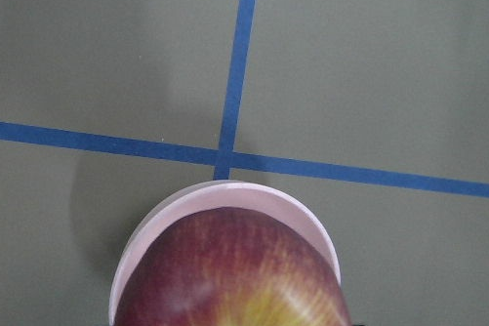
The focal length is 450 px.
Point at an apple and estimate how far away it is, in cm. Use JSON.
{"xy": [228, 267], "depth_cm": 14.8}
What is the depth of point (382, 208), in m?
0.263
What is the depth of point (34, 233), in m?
0.227
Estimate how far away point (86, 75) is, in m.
0.223
